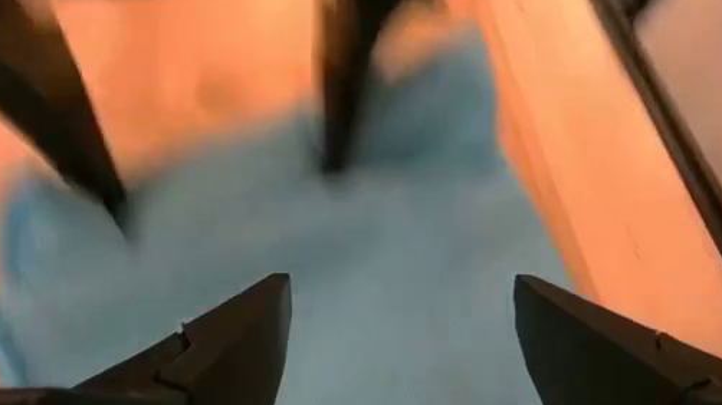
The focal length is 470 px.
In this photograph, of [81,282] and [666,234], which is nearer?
[81,282]

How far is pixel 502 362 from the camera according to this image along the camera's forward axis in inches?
6.78

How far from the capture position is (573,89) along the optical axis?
257 mm

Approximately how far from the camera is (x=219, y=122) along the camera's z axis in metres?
0.21

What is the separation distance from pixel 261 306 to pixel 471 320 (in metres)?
0.11

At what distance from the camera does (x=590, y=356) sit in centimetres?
7.6

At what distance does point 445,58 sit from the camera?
0.796 feet

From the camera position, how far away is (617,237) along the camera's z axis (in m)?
0.21

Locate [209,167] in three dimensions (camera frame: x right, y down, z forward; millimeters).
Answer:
(-64, -15, 197)

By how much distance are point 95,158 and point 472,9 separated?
0.22 metres

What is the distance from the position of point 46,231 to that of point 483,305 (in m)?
0.17

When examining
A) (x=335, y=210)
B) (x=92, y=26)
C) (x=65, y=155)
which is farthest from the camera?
(x=92, y=26)

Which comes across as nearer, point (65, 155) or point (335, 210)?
point (65, 155)

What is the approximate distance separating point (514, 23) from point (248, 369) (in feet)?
0.88

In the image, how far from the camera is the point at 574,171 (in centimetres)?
22.6

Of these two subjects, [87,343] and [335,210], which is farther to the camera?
[335,210]

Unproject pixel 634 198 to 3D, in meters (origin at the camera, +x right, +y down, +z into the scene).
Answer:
(0.131, -0.002, 0.222)

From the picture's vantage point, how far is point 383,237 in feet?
0.63

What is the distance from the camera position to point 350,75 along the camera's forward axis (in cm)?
15.7

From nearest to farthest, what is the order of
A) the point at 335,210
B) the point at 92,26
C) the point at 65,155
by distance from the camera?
the point at 65,155
the point at 335,210
the point at 92,26

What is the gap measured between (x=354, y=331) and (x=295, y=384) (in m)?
0.03

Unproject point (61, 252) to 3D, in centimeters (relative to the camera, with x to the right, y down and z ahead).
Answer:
(-11.0, 1.8, 16.9)

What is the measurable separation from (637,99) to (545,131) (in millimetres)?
69
